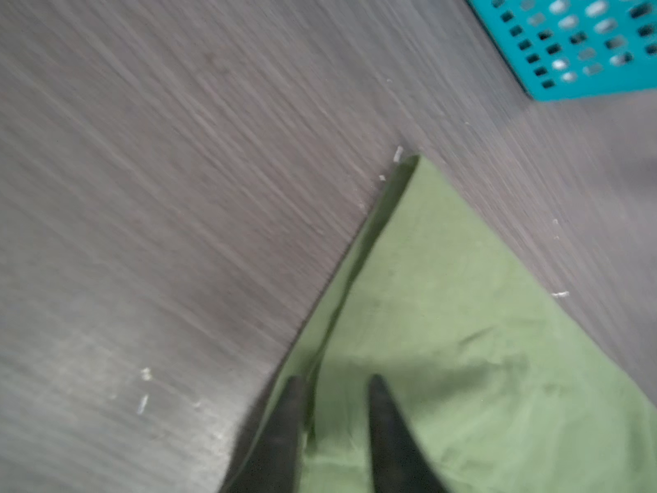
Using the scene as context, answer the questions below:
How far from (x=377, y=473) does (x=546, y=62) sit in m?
0.23

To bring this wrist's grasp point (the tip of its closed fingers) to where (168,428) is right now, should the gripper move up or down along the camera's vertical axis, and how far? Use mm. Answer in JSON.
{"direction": "down", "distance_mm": 22}

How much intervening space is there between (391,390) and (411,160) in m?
0.12

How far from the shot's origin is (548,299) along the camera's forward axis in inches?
8.32

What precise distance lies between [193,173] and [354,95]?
0.09 metres

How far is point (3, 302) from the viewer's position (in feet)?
0.32

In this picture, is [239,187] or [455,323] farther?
[455,323]

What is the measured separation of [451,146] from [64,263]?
8.03 inches

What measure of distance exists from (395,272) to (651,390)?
357 millimetres

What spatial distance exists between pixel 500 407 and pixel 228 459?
0.16 metres

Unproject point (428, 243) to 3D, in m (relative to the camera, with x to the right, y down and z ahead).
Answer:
(0.061, -0.002, 0.167)

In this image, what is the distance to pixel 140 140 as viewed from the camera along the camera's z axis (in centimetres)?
11.1

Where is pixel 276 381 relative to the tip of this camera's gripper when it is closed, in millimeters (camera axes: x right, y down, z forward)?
(-25, 12, 38)

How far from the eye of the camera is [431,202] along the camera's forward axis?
6.66 inches

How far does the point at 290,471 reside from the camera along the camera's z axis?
2.70 inches

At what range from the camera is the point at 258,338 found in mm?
130

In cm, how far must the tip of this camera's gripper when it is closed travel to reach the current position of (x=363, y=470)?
8.2

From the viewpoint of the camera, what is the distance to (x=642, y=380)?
28.6cm

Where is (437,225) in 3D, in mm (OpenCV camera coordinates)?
(67, -12, 170)

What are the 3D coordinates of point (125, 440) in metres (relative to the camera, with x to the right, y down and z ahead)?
(-0.080, 0.071, 0.111)

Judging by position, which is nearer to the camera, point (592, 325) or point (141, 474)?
point (141, 474)

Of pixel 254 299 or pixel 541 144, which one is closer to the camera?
pixel 254 299

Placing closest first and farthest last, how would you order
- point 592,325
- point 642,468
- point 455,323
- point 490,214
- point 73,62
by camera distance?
point 73,62
point 455,323
point 490,214
point 592,325
point 642,468

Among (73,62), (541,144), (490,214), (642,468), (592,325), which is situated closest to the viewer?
(73,62)

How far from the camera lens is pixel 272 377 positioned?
133 millimetres

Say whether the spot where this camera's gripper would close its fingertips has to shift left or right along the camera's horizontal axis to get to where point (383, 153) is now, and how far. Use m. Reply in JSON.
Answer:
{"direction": "right", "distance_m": 0.032}

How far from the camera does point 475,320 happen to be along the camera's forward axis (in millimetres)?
177
